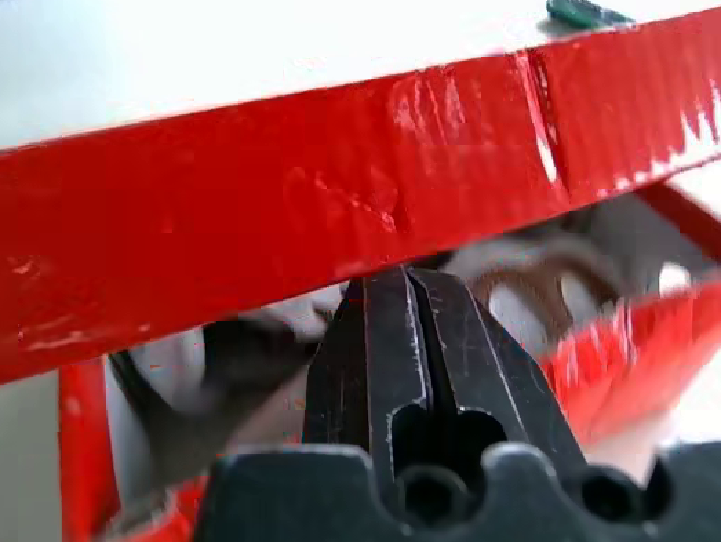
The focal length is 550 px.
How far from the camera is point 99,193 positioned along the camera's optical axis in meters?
0.073

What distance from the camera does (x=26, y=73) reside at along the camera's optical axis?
0.376m

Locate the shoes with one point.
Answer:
(536,286)

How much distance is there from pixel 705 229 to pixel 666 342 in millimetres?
42

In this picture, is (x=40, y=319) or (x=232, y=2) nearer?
(x=40, y=319)

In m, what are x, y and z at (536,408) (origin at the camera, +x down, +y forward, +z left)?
(0.016, 0.063, -0.020)

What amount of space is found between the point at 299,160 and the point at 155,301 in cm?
2.8

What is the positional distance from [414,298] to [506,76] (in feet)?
0.127

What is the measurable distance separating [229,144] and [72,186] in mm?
21

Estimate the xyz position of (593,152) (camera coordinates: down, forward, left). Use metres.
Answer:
(-0.020, 0.091, -0.039)

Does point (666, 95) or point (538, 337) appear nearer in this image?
point (666, 95)

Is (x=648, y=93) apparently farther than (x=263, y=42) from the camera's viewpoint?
No

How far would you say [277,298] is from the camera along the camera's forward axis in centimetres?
7.9

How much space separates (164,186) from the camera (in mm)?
74

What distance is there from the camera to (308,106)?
0.079 meters

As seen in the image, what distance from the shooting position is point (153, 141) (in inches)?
2.92

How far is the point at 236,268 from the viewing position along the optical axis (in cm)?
7.7

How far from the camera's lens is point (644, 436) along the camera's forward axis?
0.565 feet
